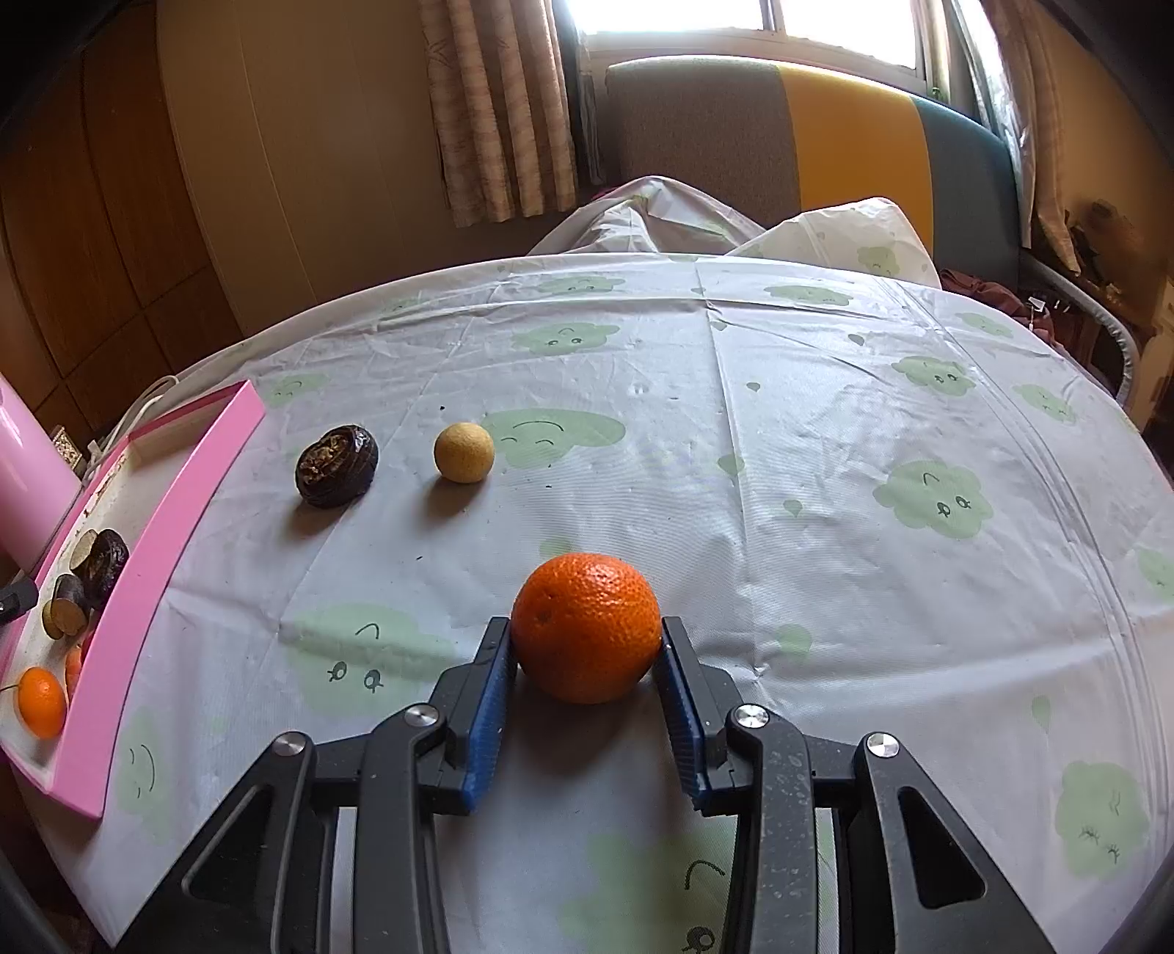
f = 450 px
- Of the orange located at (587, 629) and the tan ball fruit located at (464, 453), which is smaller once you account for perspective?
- The tan ball fruit.
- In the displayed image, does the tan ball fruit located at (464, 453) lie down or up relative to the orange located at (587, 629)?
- Up.
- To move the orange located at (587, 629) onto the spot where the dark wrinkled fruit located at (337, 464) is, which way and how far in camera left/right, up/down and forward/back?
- Left by 109 millimetres, up by 47 millimetres, forward by 79 millimetres.
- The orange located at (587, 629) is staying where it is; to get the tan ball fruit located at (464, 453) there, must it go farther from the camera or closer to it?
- Closer.
